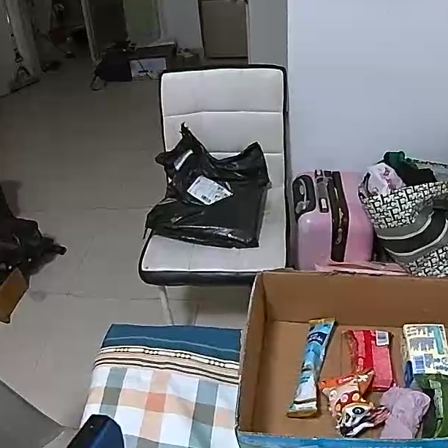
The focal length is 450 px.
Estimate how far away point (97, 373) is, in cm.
63.9
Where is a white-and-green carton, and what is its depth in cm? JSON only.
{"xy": [425, 348], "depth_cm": 60.4}
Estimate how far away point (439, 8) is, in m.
1.041
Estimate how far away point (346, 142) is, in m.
1.387
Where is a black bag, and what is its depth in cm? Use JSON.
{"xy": [210, 205], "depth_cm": 129.6}
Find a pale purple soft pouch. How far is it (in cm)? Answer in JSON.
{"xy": [403, 414], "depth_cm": 53.9}
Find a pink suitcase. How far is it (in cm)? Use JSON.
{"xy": [330, 220], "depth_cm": 126.9}
